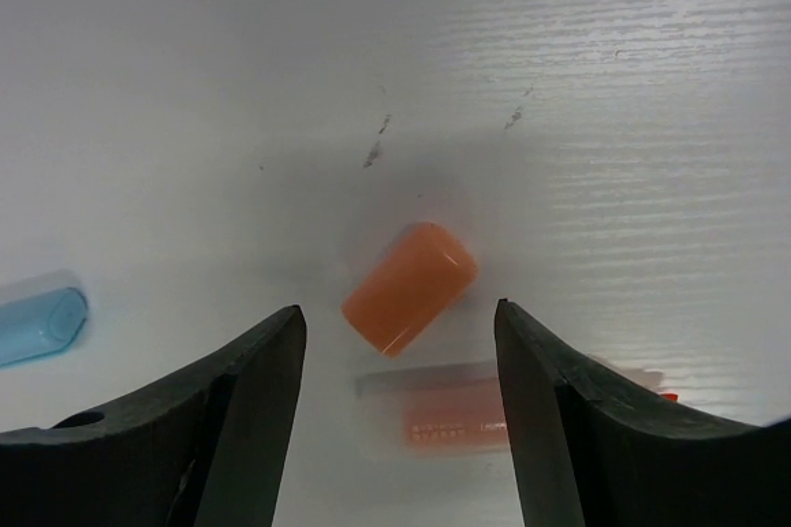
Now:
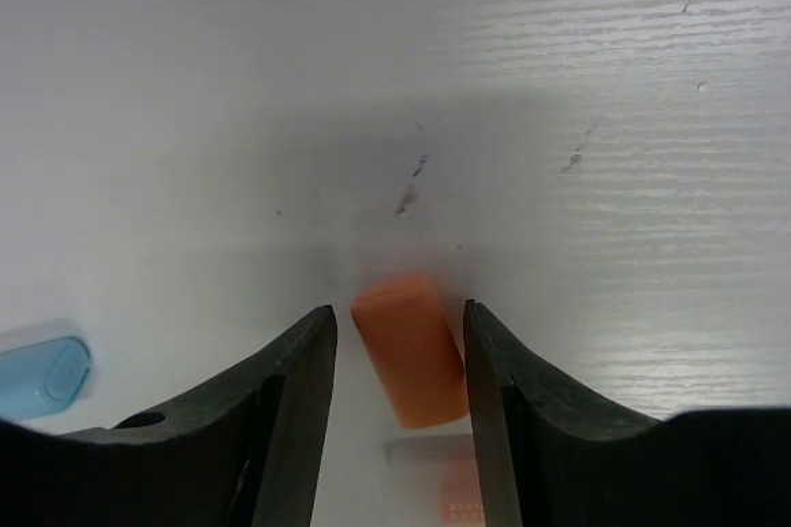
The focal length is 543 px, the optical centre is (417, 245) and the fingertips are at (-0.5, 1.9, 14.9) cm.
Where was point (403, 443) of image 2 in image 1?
[372, 377]
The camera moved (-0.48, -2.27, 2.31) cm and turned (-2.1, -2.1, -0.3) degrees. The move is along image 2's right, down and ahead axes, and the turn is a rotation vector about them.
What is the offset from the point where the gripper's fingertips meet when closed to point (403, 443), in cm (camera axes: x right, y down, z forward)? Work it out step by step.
Same point in image 1: (372, 377)
Lens distortion: small
With the camera's turn undone = (372, 377) rotated by (2.1, 2.1, 0.3) degrees = (392, 356)
Parallax in y = 356 − 443 = -87 px
Pixels from centre = 356 − 245 = 111 px
Depth = (focal length × move down − pixels from centre × move ahead) / parallax = (543 × (-2.27) − 111 × 2.31) / (-87) = (-1232.61 − 256.41) / (-87) = -1489.02 / (-87) = 17.1 cm
Right of the camera = (x − centre x) × depth / focal length = (403 − 417) × 17.1 / 543 = -0.4 cm
Down from the camera = (y − centre y) × depth / focal length = (443 − 245) × 17.1 / 543 = 6.2 cm
Offset = (right, down, depth) − fingertips = (-0.4, 6.2, 17.1) − (-0.5, 1.9, 14.9) = (0.1, 4.3, 2.2) cm
Between the fingers? no
